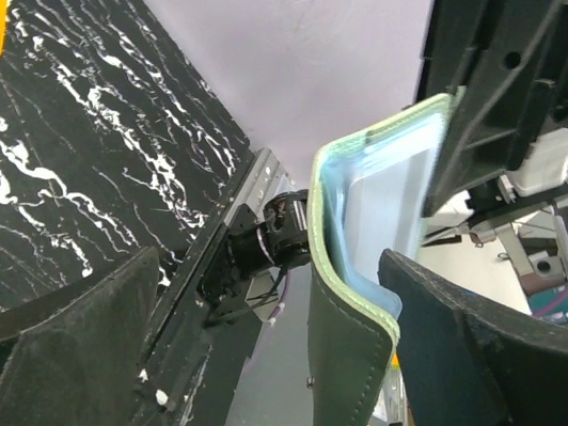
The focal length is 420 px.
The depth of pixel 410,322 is 0.118 metres.
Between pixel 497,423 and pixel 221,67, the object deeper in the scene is pixel 221,67.
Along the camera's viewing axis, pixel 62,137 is 0.425 metres out.
